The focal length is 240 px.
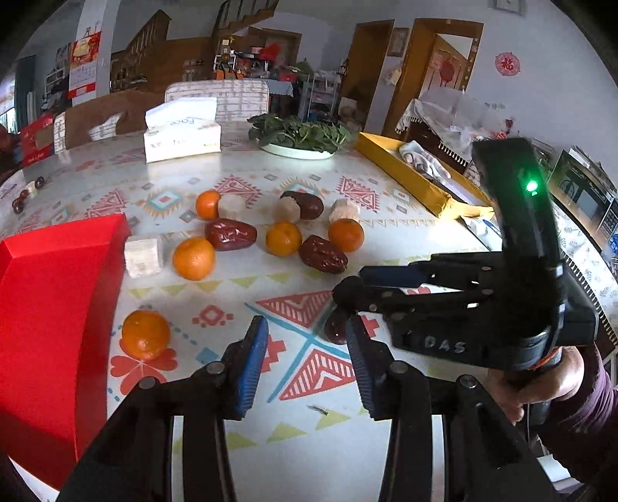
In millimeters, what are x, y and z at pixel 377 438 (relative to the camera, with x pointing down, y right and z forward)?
(116, 45, 118)

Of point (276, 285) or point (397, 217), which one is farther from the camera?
point (397, 217)

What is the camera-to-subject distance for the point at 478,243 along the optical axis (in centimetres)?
33.5

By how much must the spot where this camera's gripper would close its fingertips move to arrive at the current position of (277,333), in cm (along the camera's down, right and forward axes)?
(1.8, -2.1, 3.5)

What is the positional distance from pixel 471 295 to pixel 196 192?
0.311 meters

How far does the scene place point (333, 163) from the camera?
1.414ft

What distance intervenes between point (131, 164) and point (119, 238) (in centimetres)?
27.2

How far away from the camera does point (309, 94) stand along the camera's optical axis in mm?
3233

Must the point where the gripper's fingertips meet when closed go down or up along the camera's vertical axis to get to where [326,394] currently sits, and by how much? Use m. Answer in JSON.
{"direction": "down", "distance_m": 0.053}

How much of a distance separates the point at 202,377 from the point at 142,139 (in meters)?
0.599

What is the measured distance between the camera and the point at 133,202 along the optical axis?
241mm

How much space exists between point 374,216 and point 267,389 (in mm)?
256

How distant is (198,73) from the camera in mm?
2235

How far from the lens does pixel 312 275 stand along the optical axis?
21.3 cm

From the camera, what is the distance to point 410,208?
0.357 meters

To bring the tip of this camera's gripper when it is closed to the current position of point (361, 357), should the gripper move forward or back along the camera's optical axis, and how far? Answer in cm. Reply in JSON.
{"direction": "back", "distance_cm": 4.4}

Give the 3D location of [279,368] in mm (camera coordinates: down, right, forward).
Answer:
(72, -19, 147)

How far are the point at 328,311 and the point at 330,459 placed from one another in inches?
4.49

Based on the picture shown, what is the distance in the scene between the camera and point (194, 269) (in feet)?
0.545

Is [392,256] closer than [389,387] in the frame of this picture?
No

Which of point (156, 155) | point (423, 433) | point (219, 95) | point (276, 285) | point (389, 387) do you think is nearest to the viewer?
point (423, 433)

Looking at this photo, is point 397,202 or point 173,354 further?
point 397,202

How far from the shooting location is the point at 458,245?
0.310 metres

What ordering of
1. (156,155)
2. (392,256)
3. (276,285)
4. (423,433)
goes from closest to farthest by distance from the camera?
(423,433) → (276,285) → (392,256) → (156,155)

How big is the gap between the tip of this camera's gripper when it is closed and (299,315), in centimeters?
5.1

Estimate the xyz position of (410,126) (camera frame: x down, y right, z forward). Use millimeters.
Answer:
(-1066, 813, 1551)

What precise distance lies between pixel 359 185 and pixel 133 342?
1.216ft
